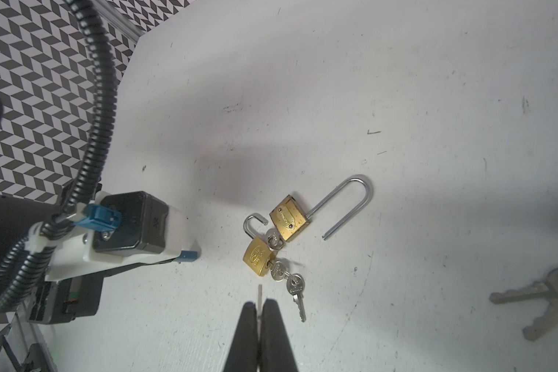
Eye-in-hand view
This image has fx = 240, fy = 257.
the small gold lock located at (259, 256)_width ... 2.5 cm
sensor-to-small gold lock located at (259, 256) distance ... 21.4 cm
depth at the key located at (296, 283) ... 19.6 cm
